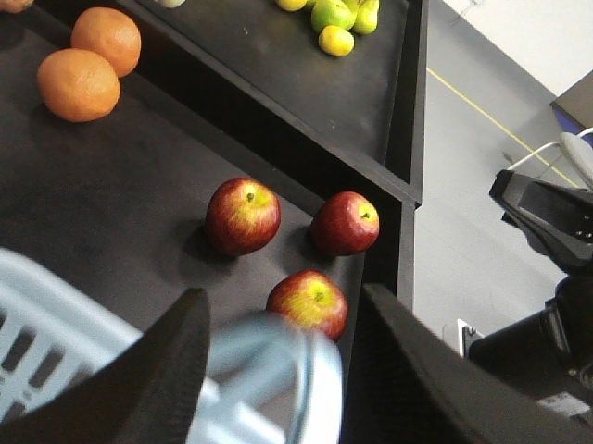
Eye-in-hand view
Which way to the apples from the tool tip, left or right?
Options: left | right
left
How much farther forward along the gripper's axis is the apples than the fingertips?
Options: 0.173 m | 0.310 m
0.310 m
